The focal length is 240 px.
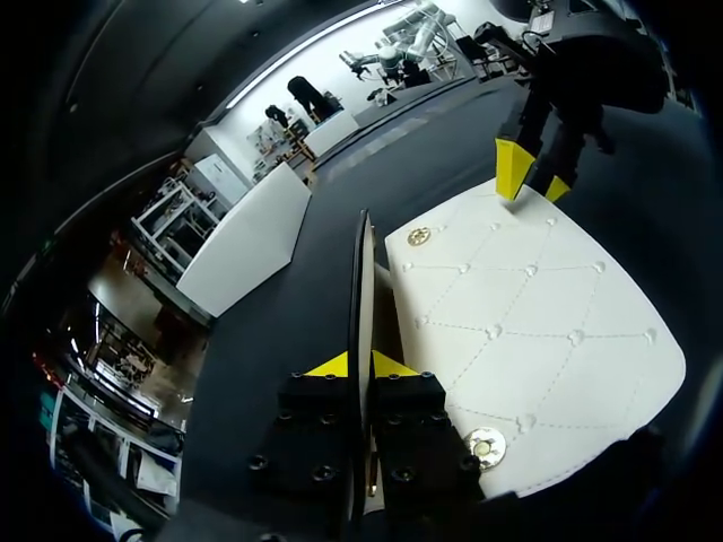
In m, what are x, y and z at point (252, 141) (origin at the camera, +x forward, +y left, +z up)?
(4.244, 2.339, 2.744)

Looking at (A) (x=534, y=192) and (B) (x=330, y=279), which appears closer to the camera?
(A) (x=534, y=192)

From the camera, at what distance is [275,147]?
4.46 meters

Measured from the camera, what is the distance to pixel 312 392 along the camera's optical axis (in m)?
0.08

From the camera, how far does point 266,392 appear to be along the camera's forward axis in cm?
25.9

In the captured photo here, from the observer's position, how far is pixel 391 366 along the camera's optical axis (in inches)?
3.79

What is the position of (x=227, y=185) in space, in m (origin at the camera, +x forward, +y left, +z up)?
(3.788, 2.499, 1.561)

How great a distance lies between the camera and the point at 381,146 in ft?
2.24

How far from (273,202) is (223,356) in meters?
0.35

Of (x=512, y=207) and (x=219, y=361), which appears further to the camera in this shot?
(x=219, y=361)

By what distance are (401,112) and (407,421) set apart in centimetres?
126.2

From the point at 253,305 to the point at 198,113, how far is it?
5.09 metres

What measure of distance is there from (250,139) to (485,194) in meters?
5.46

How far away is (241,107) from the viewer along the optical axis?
367.6 cm

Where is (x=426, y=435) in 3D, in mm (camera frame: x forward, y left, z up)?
(60, -20, -52)

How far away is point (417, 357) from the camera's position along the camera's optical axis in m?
0.12

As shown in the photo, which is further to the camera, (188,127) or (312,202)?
(188,127)

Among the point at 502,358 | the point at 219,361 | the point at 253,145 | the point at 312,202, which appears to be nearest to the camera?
the point at 502,358

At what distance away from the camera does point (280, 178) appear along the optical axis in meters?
0.61

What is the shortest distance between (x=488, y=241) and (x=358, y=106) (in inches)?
205.80

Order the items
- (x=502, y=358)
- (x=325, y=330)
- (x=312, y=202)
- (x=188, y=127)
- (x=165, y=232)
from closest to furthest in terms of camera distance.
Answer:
(x=502, y=358), (x=325, y=330), (x=312, y=202), (x=165, y=232), (x=188, y=127)

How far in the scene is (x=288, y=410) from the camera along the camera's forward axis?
0.07m

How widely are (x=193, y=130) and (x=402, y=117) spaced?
478.7 cm
